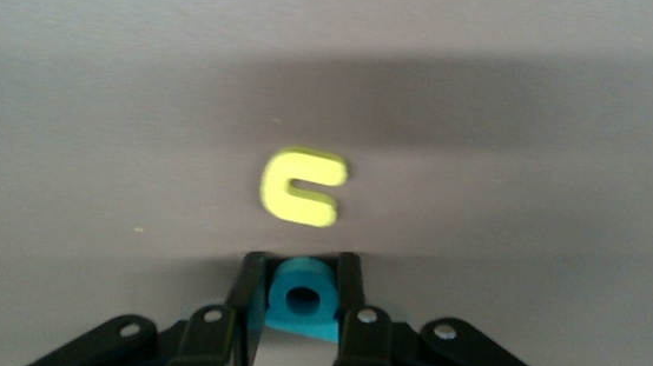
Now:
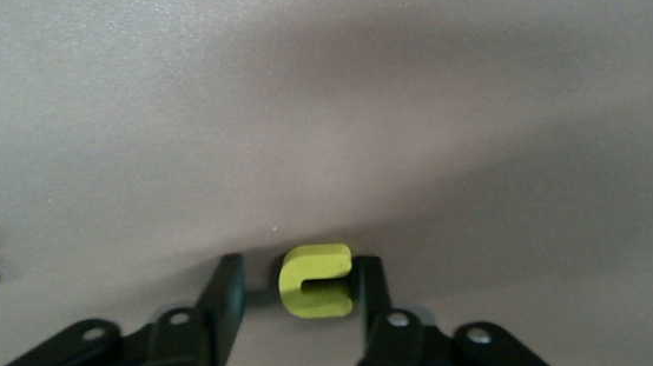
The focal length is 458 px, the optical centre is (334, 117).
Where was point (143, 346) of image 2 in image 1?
on the gripper
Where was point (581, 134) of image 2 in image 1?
[596, 113]
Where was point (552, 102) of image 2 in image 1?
[579, 73]
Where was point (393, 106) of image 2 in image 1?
[430, 30]
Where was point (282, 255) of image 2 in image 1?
[273, 151]
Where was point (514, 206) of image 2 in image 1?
[513, 165]
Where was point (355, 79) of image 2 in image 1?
out of view
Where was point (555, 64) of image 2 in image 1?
[594, 36]
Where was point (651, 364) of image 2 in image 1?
[589, 355]
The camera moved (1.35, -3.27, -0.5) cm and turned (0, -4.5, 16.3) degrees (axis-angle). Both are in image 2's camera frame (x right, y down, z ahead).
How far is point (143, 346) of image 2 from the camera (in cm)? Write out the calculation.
Match in image 1: it moves with the camera, so can't triangulate
Estimated depth ≈ 11.2 cm
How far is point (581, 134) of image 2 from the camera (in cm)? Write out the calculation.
Match in image 1: (596, 113)
Lens distortion: small
Without the rotation = (596, 113) rotated by (0, 4.5, -16.3) degrees = (633, 31)
Disparity in y = 31 − 134 = -103 px
Pixels from centre = 31 − 117 = -86 px
Depth = (focal length × move down − pixels from centre × move ahead) ÷ disparity = (458 × (-3.27) − (-86) × (-0.5)) ÷ (-103) = (-1497.66 − 43) ÷ (-103) = -1540.66 ÷ (-103) = 15.0 cm
